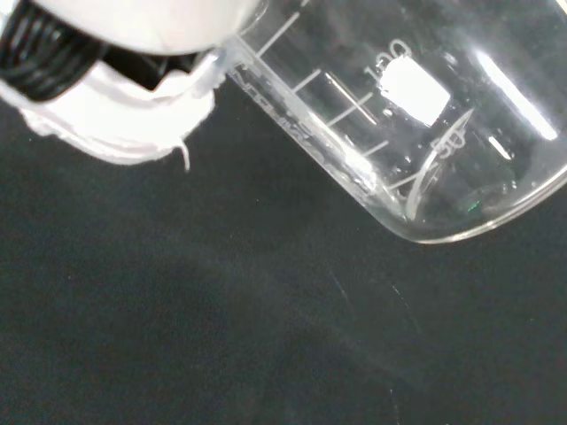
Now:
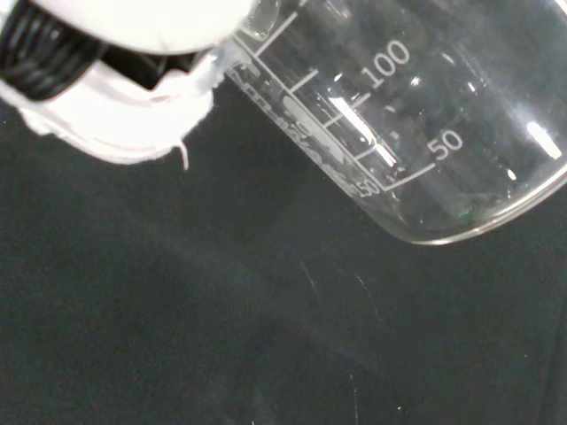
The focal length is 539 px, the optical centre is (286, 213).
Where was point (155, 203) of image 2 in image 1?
[176, 212]
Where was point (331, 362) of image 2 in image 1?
[368, 375]
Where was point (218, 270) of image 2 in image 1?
[242, 278]
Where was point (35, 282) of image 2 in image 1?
[59, 290]
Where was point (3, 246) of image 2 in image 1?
[27, 255]
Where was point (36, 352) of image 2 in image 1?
[60, 360]
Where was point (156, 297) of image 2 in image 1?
[179, 305]
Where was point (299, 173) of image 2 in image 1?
[324, 181]
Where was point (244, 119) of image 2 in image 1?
[265, 130]
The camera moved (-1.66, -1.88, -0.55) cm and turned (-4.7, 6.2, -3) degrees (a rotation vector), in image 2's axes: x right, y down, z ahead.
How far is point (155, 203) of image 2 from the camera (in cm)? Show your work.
In image 1: (176, 212)
Lens distortion: small
Corrected for the turn = (176, 212) rotated by (4.7, -6.2, 3) degrees = (114, 159)
Disparity in y = 159 - 203 = -44 px
Pixels from centre = 159 - 213 = -54 px
Depth = (focal length × move down - pixels from centre × move ahead) / disparity = (539 × (-1.88) - (-54) × (-0.55)) / (-44) = (-1013.32 - 29.7) / (-44) = -1043.02 / (-44) = 23.7 cm
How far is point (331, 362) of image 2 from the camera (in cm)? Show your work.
In image 1: (368, 375)
Lens distortion: small
Corrected for the turn = (368, 375) rotated by (4.7, -6.2, 3) degrees = (301, 329)
Disparity in y = 329 - 362 = -33 px
Pixels from centre = 329 - 213 = 116 px
Depth = (focal length × move down - pixels from centre × move ahead) / disparity = (539 × (-1.88) - 116 × (-0.55)) / (-33) = (-1013.32 - (-63.8)) / (-33) = -949.52 / (-33) = 28.8 cm
